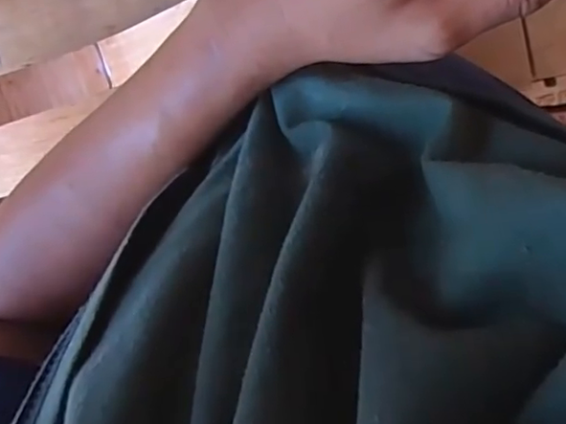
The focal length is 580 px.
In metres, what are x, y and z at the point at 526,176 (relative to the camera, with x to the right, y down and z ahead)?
(0.068, -0.012, 0.175)

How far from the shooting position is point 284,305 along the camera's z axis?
17.4 cm

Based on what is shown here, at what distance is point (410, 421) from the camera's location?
0.479 feet

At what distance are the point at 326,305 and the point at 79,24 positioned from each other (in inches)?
16.51

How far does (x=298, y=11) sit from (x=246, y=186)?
2.81 inches

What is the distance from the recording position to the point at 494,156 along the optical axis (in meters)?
0.213

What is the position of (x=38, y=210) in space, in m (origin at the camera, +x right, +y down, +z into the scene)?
(-0.126, -0.002, 0.290)

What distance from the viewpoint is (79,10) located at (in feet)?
1.600

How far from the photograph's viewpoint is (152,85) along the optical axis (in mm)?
267

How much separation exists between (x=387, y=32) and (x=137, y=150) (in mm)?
128

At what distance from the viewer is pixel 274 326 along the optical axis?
17.0 centimetres

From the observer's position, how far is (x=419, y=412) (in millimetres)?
148

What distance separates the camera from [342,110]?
25.0cm

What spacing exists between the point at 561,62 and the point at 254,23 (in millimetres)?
376

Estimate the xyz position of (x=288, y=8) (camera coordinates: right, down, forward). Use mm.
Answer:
(2, -81, 221)

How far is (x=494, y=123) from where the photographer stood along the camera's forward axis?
22.2cm
